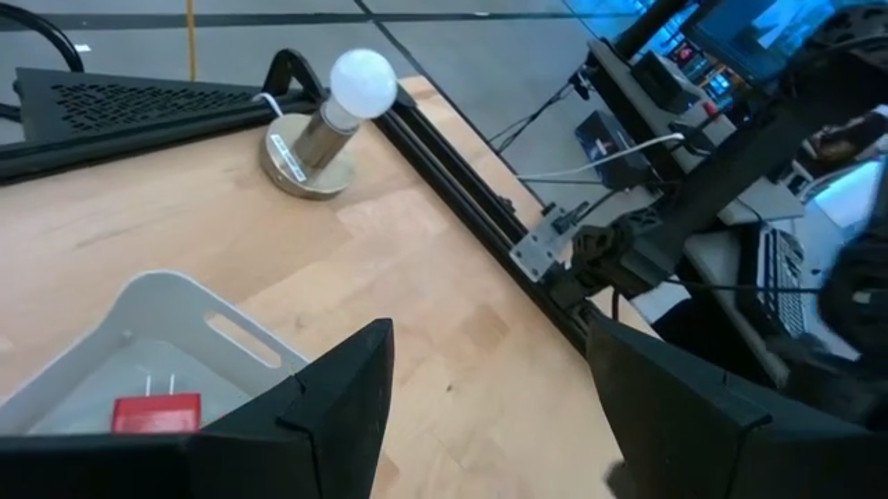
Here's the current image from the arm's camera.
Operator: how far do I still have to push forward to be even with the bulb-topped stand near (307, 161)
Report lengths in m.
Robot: ~0.362 m
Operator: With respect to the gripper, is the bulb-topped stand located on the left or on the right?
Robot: Left
